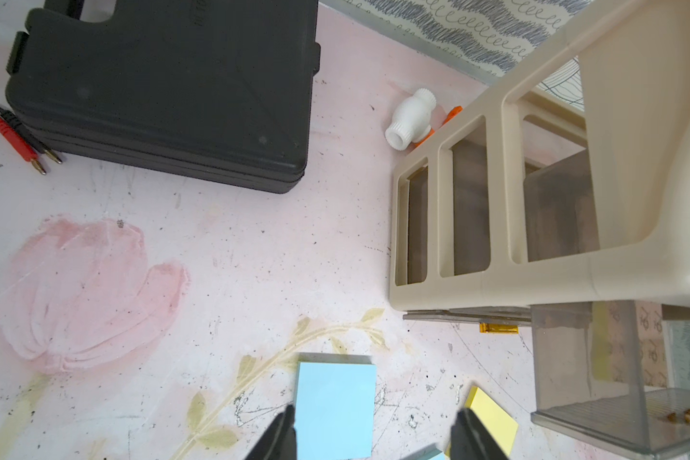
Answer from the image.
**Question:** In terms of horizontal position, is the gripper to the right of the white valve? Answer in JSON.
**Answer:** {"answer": false}

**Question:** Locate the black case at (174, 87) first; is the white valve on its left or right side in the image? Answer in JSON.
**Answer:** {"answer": "right"}

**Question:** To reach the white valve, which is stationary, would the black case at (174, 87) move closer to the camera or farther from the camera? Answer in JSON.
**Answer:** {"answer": "farther"}

